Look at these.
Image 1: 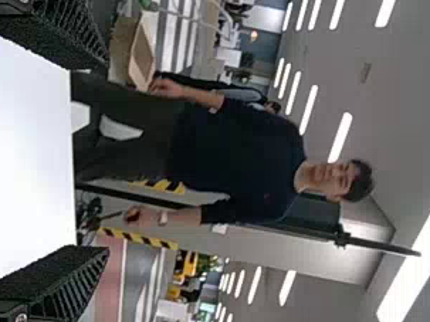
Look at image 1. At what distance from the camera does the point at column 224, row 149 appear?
5.2 feet.
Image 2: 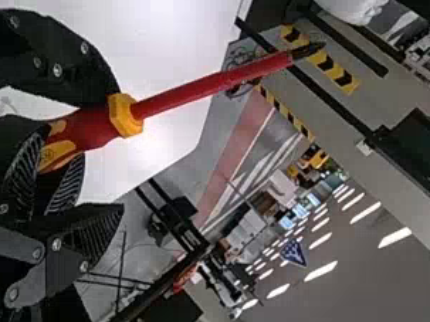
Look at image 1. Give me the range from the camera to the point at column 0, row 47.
1.4 feet.
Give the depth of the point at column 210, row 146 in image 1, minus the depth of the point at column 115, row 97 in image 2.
4.8 feet.
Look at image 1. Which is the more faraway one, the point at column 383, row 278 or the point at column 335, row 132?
The point at column 335, row 132.
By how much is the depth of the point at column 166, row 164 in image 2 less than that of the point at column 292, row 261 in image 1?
6.6 feet.
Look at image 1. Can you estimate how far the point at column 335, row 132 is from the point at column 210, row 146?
11.8 feet.
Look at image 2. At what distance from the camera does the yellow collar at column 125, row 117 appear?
0.5 feet.
